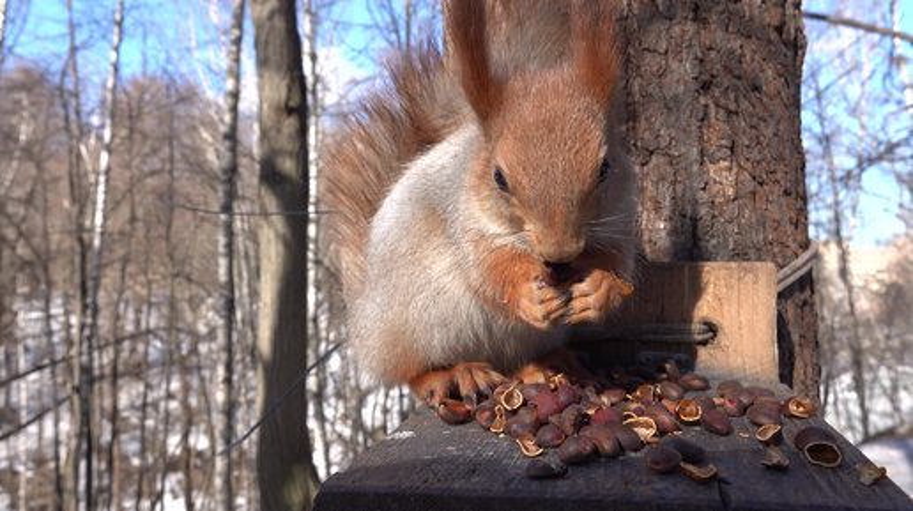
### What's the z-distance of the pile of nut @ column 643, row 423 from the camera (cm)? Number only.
41.5

